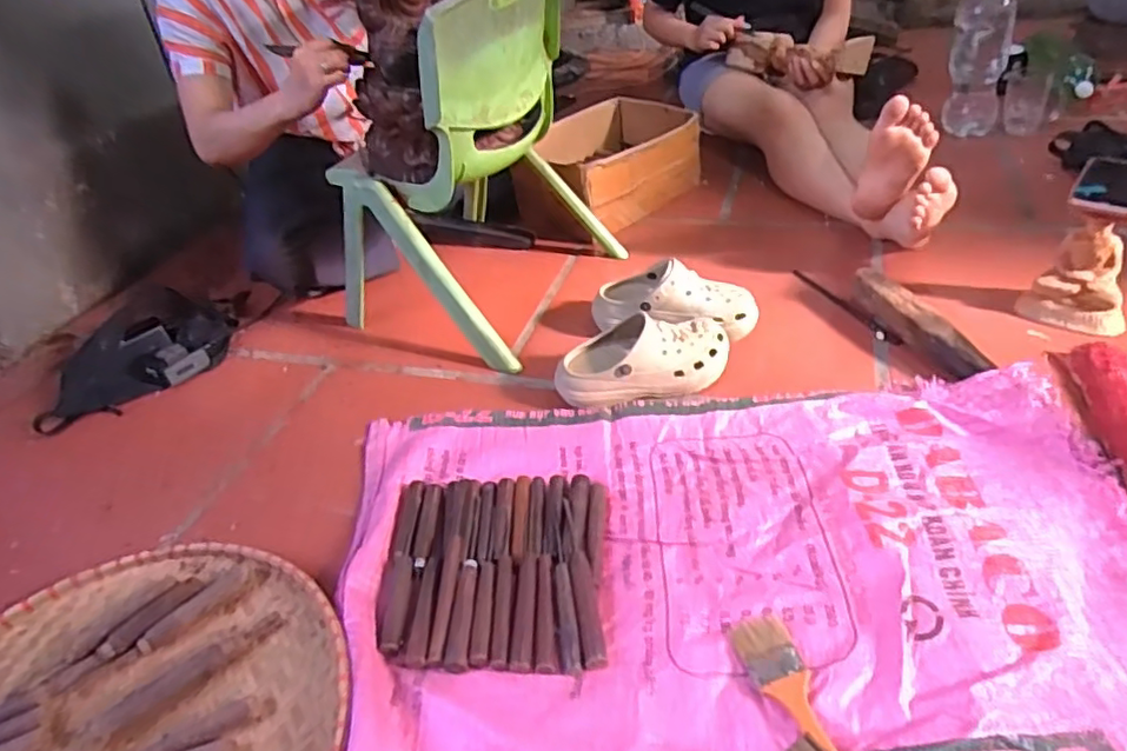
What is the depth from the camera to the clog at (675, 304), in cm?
103.1
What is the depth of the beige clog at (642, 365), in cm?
94.3
